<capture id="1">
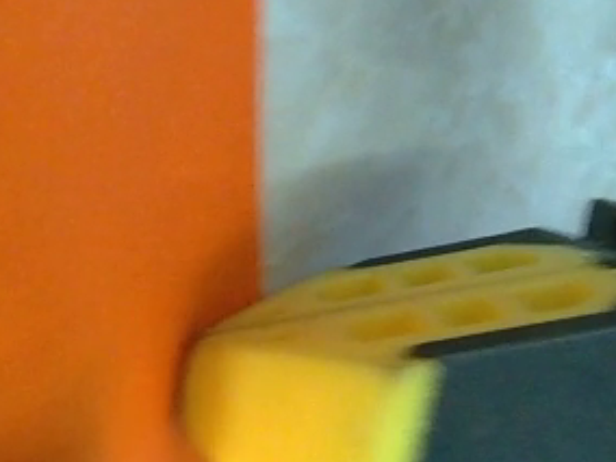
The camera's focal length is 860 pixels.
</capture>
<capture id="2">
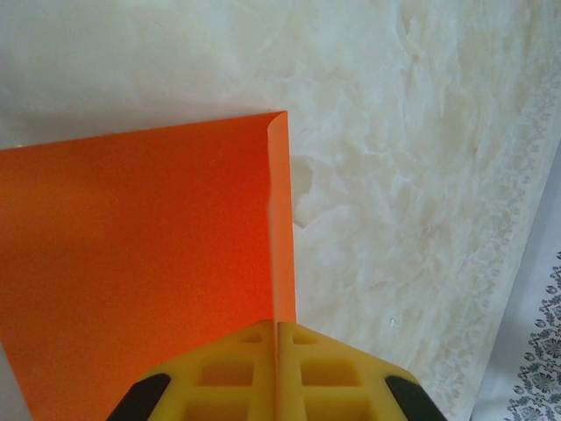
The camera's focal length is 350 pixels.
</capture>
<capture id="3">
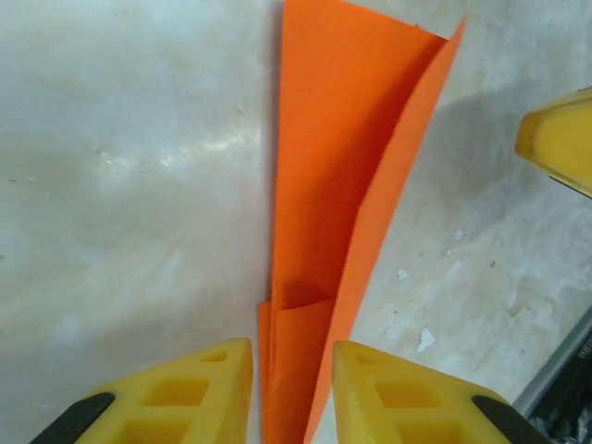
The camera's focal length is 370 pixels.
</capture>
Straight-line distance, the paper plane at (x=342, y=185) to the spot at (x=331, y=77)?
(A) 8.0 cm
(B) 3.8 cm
(B)
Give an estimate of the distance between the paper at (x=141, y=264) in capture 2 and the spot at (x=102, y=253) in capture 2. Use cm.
1.1 cm
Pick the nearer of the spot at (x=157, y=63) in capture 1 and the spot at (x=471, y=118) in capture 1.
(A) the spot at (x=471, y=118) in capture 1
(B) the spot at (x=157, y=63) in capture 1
(B)
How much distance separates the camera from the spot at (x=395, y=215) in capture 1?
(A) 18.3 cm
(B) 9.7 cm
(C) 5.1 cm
(A)
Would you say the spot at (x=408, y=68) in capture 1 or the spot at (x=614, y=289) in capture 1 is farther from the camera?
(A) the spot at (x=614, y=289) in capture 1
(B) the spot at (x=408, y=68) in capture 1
(B)
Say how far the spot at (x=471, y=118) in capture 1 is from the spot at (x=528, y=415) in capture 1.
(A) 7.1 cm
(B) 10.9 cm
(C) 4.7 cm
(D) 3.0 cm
(B)
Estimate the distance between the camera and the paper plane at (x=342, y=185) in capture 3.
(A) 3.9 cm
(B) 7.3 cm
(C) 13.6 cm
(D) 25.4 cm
(C)
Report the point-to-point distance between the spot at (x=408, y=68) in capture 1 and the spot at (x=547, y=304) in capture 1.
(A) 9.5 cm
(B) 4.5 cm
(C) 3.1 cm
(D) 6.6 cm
(D)
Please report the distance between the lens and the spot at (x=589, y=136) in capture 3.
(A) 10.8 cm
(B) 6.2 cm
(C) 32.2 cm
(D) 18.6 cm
(A)
